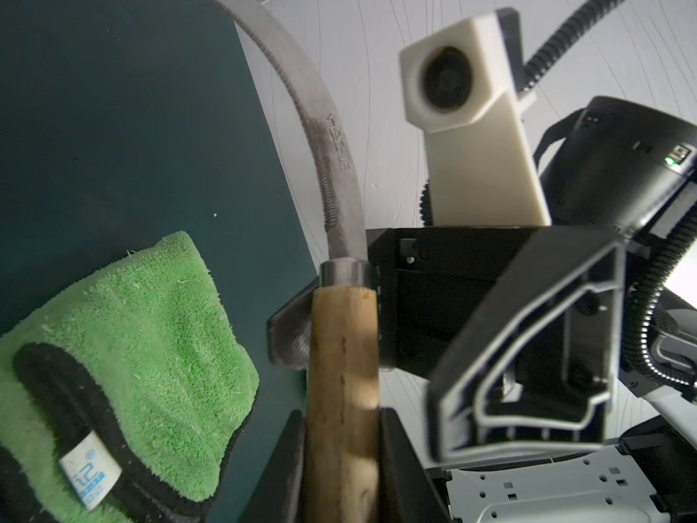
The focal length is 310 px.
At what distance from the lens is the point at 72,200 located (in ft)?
0.579

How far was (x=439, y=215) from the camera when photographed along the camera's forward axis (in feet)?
0.465

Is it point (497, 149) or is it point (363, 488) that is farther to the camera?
point (497, 149)

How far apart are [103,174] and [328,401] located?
0.222m

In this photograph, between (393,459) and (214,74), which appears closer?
(393,459)

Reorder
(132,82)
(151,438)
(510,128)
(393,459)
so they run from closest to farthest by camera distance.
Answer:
(393,459), (510,128), (151,438), (132,82)

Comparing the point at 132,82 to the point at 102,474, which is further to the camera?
the point at 132,82

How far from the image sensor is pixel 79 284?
15.8 cm

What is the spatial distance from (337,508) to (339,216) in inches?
2.35

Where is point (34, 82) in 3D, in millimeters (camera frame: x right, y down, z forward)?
(-181, -96, 171)

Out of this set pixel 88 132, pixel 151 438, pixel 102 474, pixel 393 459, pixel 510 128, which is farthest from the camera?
pixel 88 132

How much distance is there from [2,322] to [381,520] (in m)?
0.177

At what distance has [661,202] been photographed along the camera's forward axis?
150mm

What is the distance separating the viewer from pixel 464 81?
0.107 m

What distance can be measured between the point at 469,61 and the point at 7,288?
21.4 centimetres

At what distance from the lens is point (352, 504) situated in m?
0.062

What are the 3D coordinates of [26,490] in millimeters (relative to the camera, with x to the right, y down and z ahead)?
(-121, 81, 114)

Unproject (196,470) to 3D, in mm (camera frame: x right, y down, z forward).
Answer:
(-88, 112, 176)

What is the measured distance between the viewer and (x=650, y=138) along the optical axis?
0.145m

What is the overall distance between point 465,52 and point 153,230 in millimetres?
230

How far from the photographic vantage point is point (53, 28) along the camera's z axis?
7.49 inches

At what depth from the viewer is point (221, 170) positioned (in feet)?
1.145

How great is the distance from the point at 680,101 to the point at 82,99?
2.572ft
